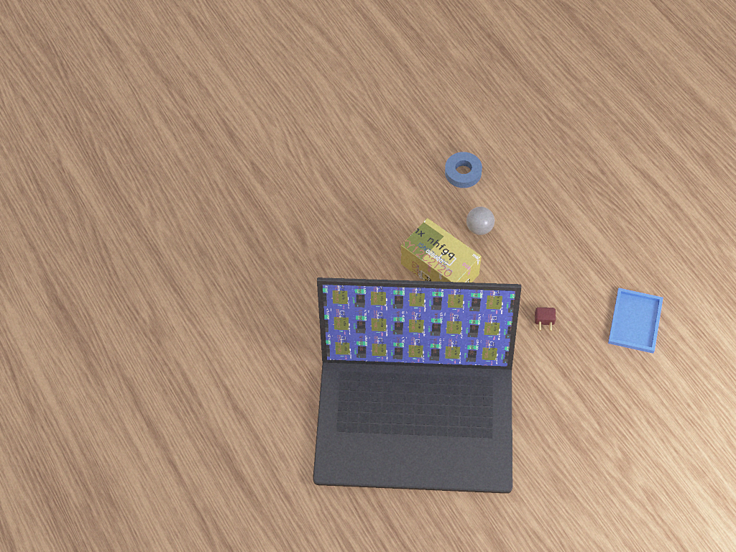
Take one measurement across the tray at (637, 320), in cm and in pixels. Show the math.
Physical size ≈ 8.0 cm
Endpoints: (613, 316), (658, 324)
Size in pixels = √((658 − 613)² + (324 − 316)²) = 46 px
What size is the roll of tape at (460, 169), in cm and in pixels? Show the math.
Physical size ≈ 7.0 cm
Endpoints: (445, 169), (481, 169)
Size in pixels = 481 − 445 = 36 px
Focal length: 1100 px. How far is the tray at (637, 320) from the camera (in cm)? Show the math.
Depth = focal length × physical size ÷ size in pixels = 1100 × 8.0 ÷ 46 = 191.3 cm
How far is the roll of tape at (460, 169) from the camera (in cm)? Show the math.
Depth = focal length × physical size ÷ size in pixels = 1100 × 7.0 ÷ 36 = 213.9 cm
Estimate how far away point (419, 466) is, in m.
1.827
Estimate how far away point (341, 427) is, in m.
1.864
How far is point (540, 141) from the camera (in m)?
2.146
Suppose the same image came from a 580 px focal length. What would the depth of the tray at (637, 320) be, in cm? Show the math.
Depth = focal length × physical size ÷ size in pixels = 580 × 8.0 ÷ 46 = 100.9 cm
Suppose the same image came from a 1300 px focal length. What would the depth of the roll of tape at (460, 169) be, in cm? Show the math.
Depth = focal length × physical size ÷ size in pixels = 1300 × 7.0 ÷ 36 = 252.8 cm
